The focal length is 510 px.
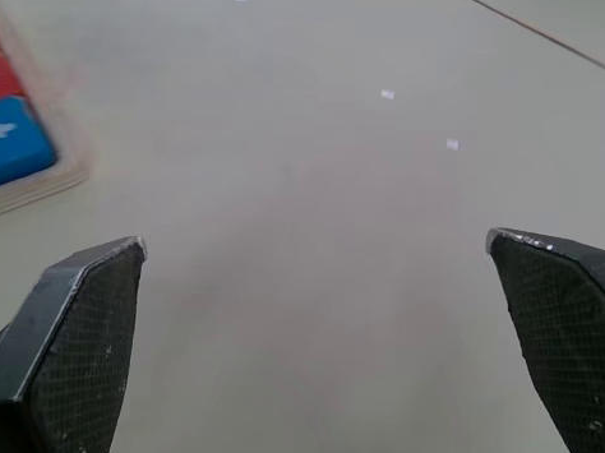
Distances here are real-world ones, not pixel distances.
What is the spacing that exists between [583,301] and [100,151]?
0.498ft

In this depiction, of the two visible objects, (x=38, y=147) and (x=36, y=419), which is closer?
(x=36, y=419)

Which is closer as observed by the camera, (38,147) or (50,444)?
(50,444)

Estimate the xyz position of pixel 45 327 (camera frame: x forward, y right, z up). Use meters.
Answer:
(0.062, -0.033, -0.013)

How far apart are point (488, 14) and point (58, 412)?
0.279 m

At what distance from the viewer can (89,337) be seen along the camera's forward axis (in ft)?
0.231

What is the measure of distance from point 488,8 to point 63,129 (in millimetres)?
229

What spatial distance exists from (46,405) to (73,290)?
0.055 ft

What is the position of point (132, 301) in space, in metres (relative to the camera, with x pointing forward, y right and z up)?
(0.092, -0.032, -0.014)

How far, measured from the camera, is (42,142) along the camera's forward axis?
6.35 inches

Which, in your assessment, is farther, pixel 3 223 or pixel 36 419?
pixel 3 223

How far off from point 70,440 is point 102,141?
13.3 centimetres

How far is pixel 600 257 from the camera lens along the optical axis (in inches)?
3.03

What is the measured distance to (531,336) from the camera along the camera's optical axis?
0.289 ft

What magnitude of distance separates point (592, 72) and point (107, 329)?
0.255 meters

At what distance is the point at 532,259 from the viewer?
87 millimetres

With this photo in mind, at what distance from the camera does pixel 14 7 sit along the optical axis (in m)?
0.219

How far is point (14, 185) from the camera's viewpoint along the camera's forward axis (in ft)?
0.507

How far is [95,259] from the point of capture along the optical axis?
7.7 centimetres

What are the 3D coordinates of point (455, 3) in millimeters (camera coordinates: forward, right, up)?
(273, 81, 119)

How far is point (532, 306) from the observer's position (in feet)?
0.288
